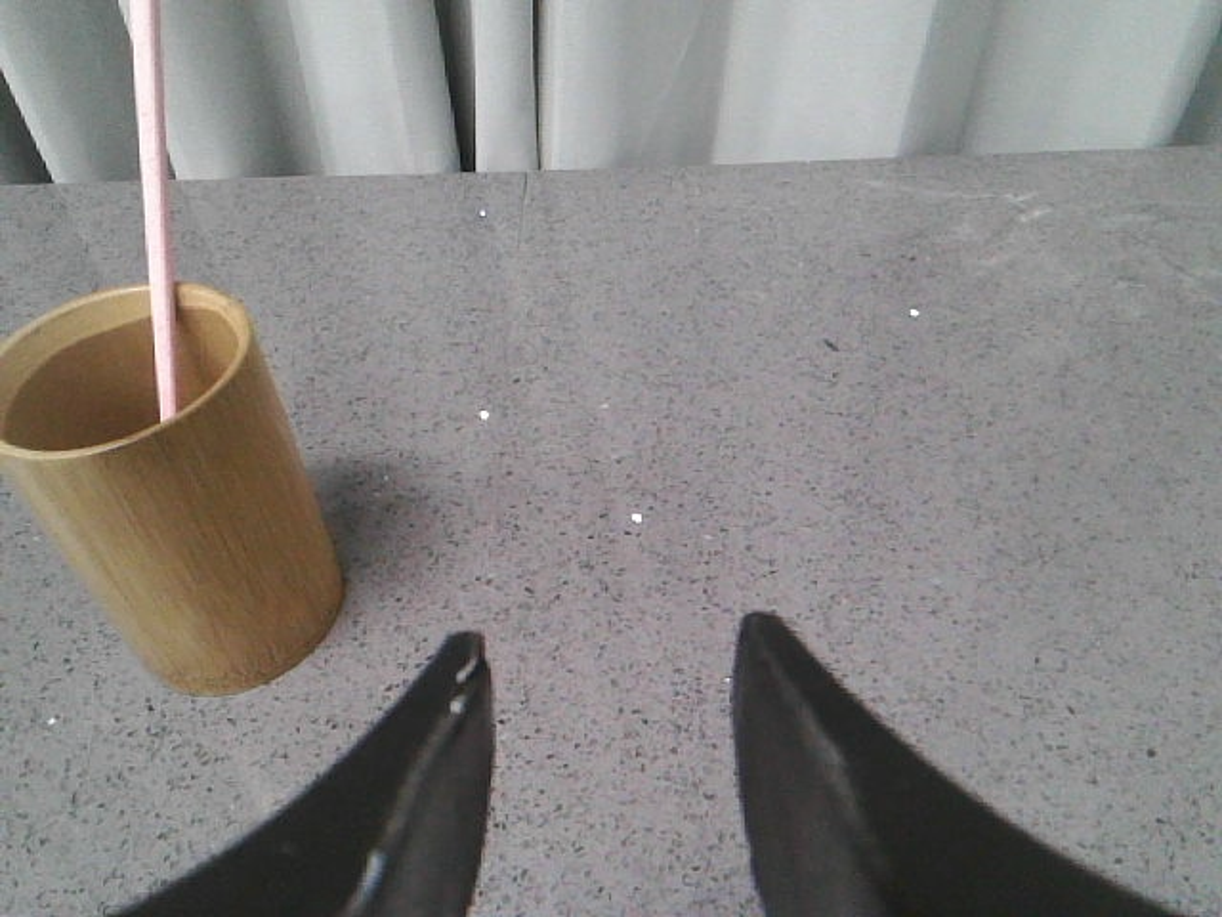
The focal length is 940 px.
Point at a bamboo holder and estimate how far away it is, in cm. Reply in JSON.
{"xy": [161, 497], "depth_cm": 27.3}
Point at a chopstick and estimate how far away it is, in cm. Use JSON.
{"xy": [153, 203], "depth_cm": 30.6}
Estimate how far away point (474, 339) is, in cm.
49.5
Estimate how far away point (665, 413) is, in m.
0.450
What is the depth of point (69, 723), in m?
0.341
